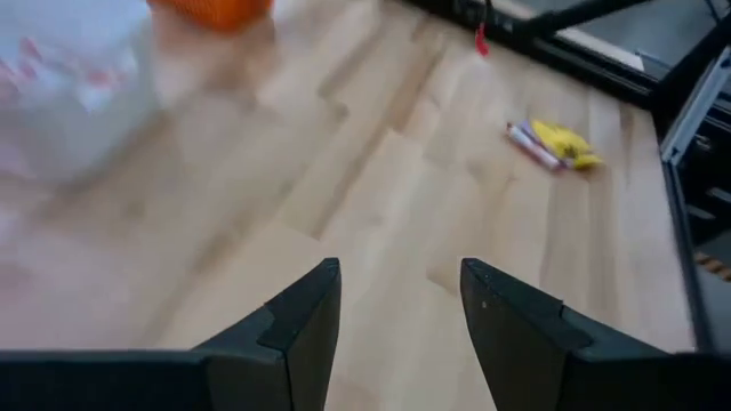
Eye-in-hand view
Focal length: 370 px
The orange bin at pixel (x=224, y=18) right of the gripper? No.
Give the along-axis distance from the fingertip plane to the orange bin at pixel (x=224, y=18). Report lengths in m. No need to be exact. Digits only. 0.33
